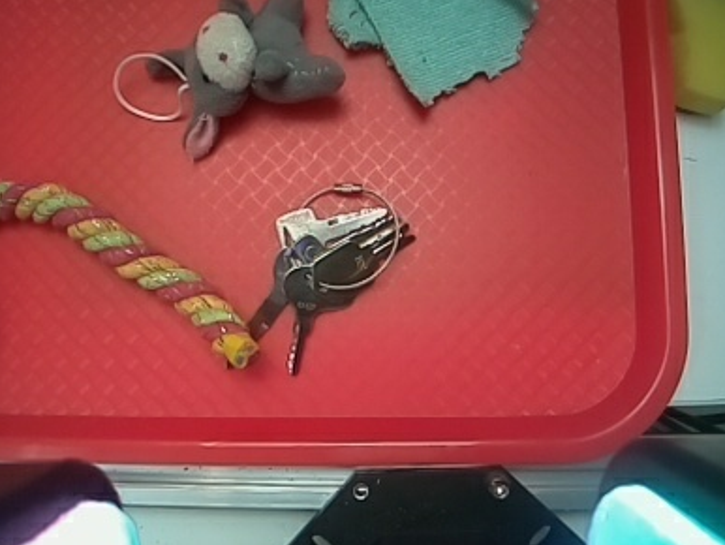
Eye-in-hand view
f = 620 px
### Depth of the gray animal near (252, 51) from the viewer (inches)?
About 10.2 inches

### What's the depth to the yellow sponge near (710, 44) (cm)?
About 28.4 centimeters

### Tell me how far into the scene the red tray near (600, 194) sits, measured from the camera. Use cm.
About 29.6 centimeters

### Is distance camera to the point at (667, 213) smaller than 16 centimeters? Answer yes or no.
No

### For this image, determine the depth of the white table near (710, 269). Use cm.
About 29.5 centimeters

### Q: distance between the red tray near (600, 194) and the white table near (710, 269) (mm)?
About 64 millimeters

